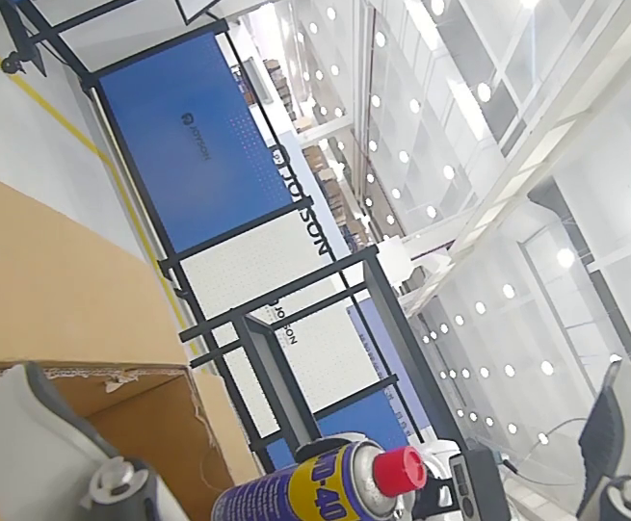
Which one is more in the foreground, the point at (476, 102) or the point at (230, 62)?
The point at (230, 62).
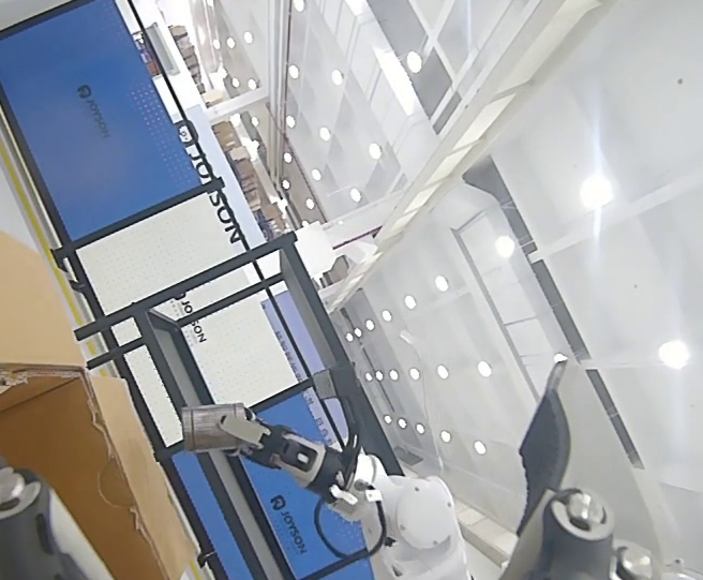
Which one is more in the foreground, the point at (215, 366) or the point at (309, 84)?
The point at (215, 366).
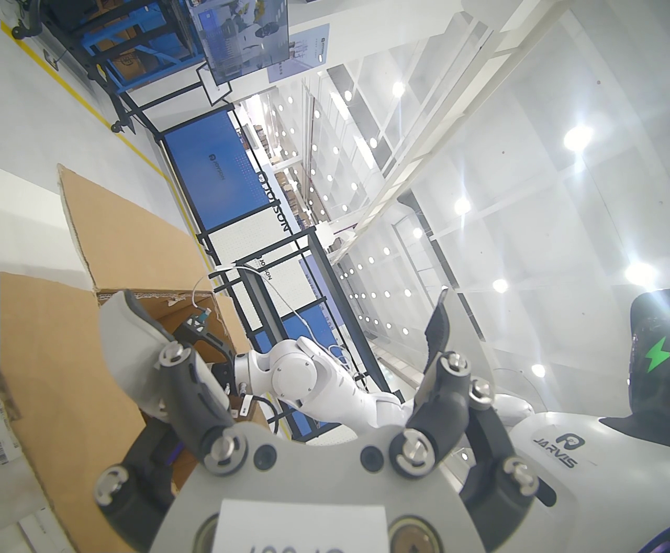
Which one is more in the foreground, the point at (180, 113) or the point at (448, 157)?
The point at (180, 113).
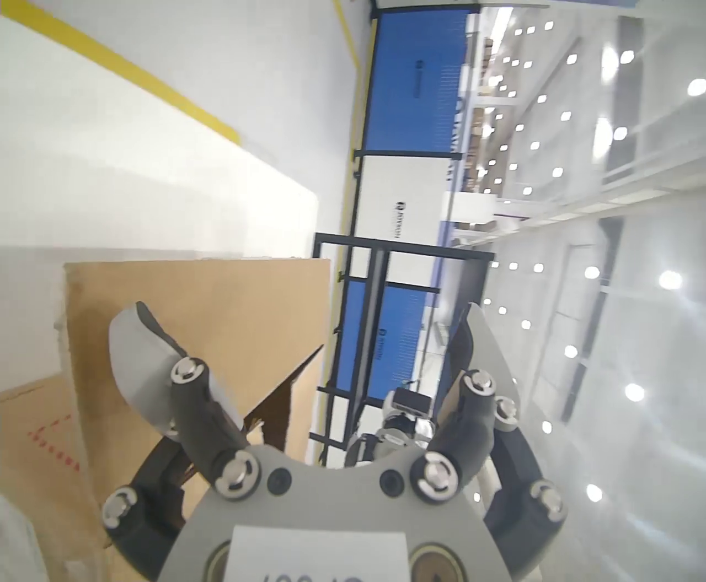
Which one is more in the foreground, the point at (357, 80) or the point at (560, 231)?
The point at (357, 80).
